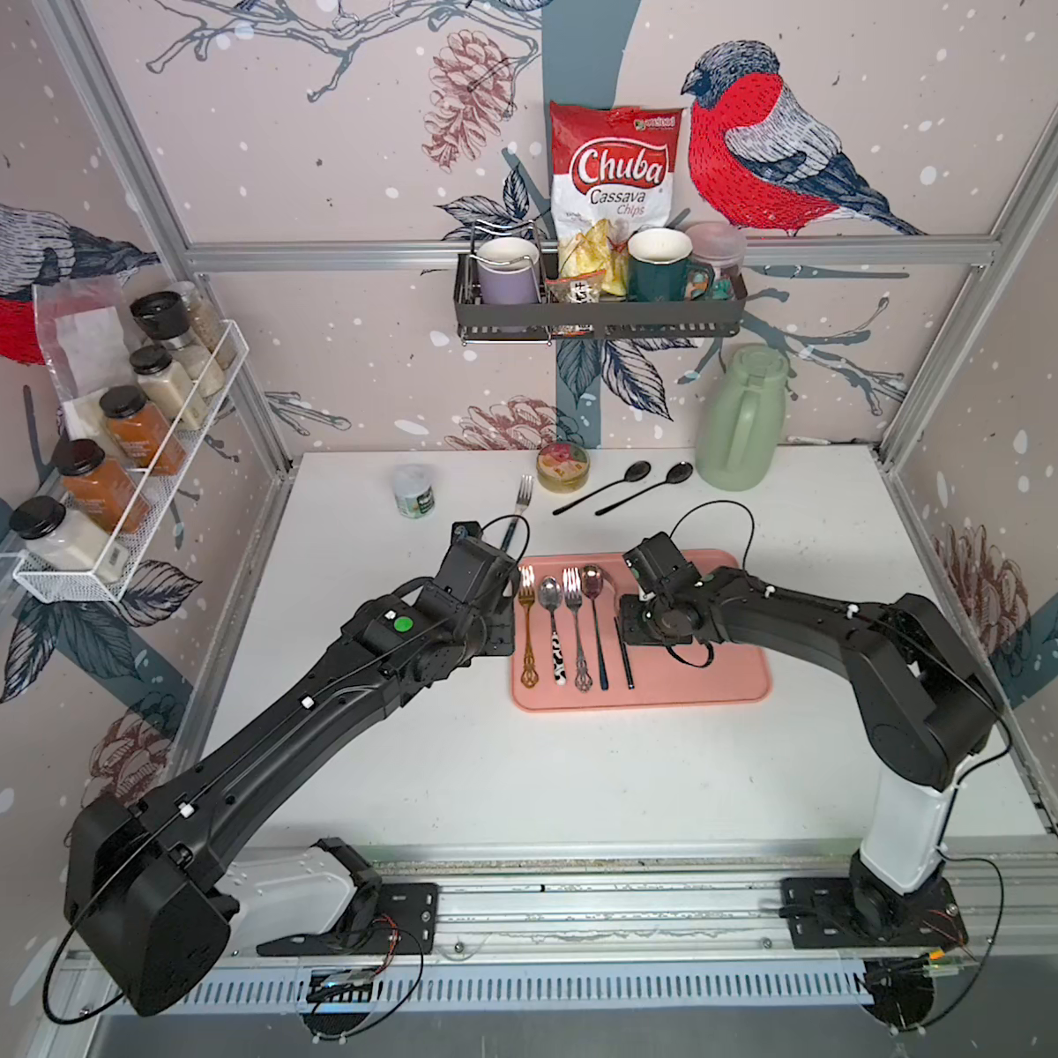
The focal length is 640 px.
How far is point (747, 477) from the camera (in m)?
1.190
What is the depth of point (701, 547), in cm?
90.7
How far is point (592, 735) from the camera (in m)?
0.891
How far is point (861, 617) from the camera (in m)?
0.549
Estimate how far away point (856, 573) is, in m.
1.069
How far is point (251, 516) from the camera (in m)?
1.198
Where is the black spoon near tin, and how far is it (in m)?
(640, 469), 1.203 m
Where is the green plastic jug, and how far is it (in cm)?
(739, 435), 102.2 cm
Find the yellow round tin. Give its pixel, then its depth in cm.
(562, 467), 117.0 cm
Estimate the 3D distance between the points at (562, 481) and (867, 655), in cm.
71.6
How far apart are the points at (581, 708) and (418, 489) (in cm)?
46.1
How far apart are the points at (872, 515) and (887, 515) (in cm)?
3.1
